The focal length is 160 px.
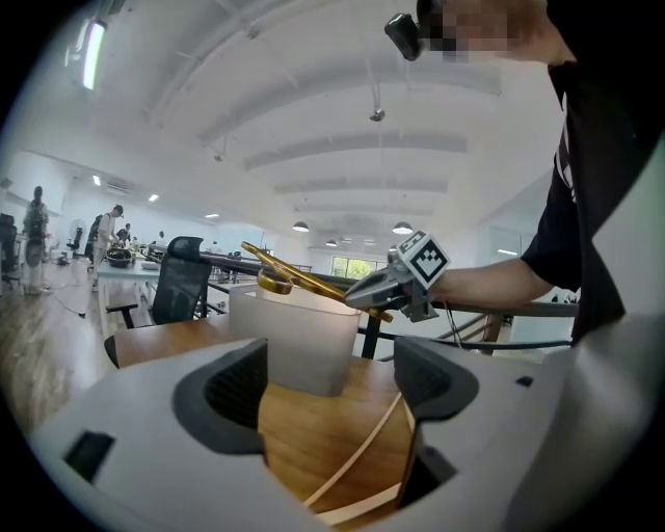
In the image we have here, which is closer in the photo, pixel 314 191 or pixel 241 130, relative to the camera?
pixel 241 130

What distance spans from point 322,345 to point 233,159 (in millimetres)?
5120

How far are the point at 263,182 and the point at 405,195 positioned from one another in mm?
4448

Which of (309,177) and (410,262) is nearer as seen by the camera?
(410,262)

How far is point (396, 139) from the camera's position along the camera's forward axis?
2534mm

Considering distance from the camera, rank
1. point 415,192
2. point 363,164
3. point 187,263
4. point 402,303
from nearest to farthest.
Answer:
point 402,303 → point 187,263 → point 363,164 → point 415,192

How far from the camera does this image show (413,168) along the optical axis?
3.221m

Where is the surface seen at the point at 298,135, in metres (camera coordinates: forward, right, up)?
(2.747, -0.718, 2.749)

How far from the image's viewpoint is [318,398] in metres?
0.316

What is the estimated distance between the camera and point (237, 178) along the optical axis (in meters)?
3.725

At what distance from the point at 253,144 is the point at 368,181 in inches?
123.94

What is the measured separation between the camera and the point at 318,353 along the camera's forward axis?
0.319m

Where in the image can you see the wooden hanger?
(353, 468)

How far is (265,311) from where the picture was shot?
1.093 ft

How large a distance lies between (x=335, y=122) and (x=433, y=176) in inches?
107.22

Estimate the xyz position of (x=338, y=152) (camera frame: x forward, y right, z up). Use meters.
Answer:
(3.055, 0.127, 2.503)

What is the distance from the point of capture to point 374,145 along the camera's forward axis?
271.6 cm

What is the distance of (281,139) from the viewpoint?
9.417 feet
